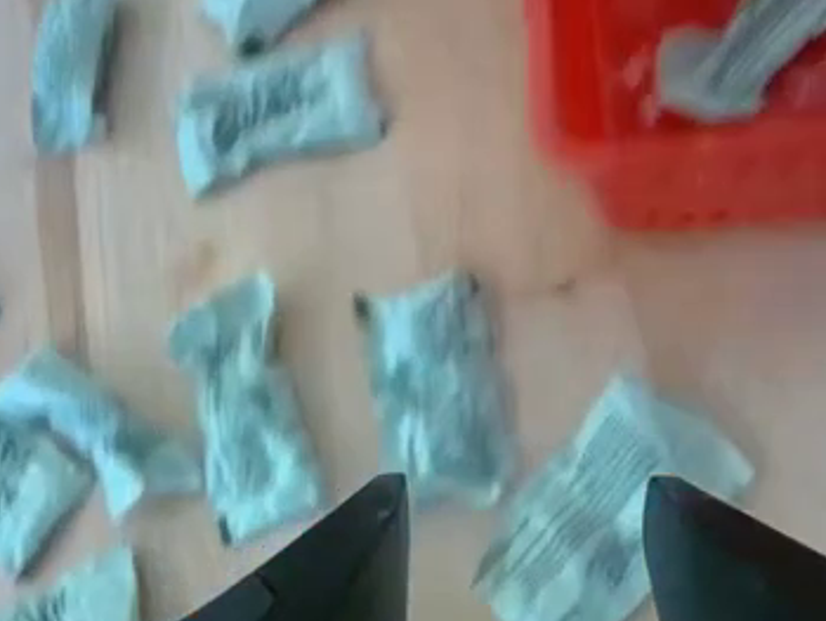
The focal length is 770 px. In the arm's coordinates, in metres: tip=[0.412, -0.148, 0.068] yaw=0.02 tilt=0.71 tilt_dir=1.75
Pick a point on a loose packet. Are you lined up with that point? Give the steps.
Loose packet: at (591, 525)
Where the gripper would land if it went straight down: (544, 554)
Gap right in the image ≈ 0.009 m
Gap up in the image ≈ 0.006 m
Image right, in the arm's axes = (cos(yaw), sin(yaw)) = (cos(0.02), sin(0.02)) = (1.000, 0.020)
Image up, in the arm's axes = (-sin(yaw), cos(yaw)) = (-0.020, 1.000)
Move = gap right × image right + gap up × image up = 0.009 × (1.000, 0.020) + 0.006 × (-0.020, 1.000) = (0.009, 0.006) m
Goal = tip + move = (0.412, -0.148) + (0.009, 0.006) = (0.421, -0.142) m
Distance to move = √(0.009² + 0.006²) = 0.011 m
Lined up (within 0.02 m)? 0.011 < 0.02, so yes
